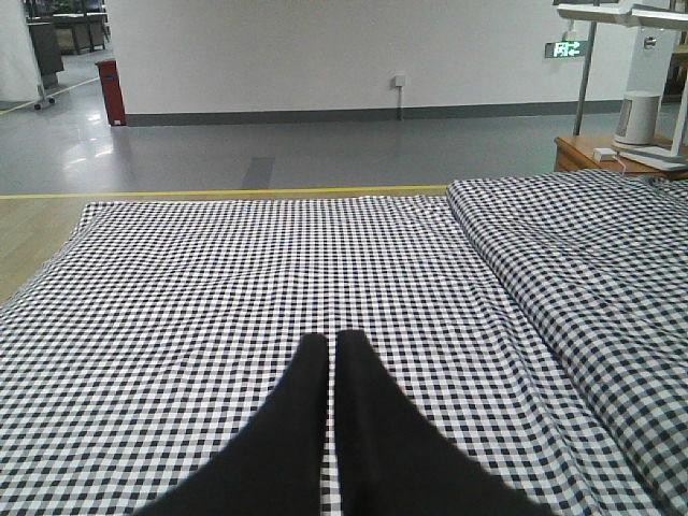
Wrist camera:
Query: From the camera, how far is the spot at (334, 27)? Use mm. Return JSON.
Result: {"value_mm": 4135}
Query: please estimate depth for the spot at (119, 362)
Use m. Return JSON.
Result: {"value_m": 0.840}
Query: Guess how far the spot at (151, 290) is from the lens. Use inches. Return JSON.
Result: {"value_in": 41.4}
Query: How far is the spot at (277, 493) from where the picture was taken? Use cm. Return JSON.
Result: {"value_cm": 6.2}
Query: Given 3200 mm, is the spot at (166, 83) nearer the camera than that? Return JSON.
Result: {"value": false}
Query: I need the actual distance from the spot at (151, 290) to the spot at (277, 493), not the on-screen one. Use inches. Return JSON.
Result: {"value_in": 41.4}
